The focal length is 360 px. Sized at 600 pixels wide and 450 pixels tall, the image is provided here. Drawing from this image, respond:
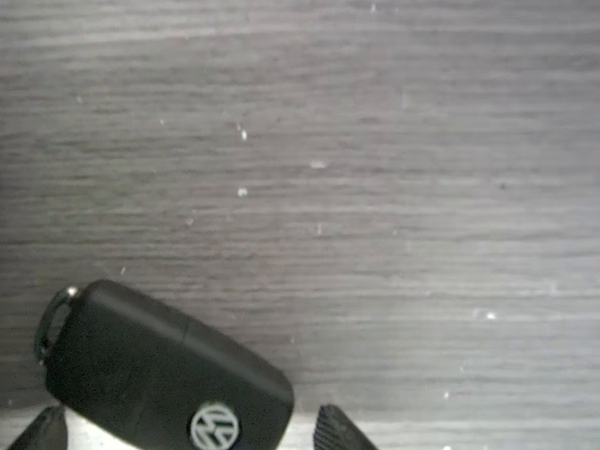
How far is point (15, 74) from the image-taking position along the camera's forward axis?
78mm

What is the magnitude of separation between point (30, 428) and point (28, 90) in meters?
0.079

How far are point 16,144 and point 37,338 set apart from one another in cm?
5.2

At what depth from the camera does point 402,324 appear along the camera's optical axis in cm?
11.5

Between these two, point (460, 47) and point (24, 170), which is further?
point (460, 47)

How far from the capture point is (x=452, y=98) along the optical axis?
0.107 meters

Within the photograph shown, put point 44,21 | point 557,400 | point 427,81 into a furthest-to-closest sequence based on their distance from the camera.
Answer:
1. point 557,400
2. point 427,81
3. point 44,21

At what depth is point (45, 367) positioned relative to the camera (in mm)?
83

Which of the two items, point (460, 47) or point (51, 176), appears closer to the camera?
point (51, 176)

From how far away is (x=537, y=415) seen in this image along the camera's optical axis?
0.129 metres

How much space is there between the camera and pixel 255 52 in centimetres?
9.3

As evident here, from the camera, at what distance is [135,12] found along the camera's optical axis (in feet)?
0.275

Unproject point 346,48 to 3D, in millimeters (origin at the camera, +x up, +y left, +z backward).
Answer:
(43, -11, -99)

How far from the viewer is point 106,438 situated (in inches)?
3.92

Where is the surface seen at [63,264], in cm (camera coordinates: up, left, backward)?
(-1.1, 6.7, -8.9)

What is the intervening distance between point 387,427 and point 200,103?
0.343 ft

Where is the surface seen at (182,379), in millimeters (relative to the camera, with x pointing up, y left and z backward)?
(-37, 30, -88)

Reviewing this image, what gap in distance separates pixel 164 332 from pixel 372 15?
92 mm

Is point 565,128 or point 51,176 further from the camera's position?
point 565,128

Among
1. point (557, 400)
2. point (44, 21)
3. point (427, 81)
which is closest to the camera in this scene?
point (44, 21)

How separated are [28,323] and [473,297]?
0.129 m

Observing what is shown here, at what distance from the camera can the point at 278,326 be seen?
107mm

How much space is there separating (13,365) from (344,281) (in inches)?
3.98
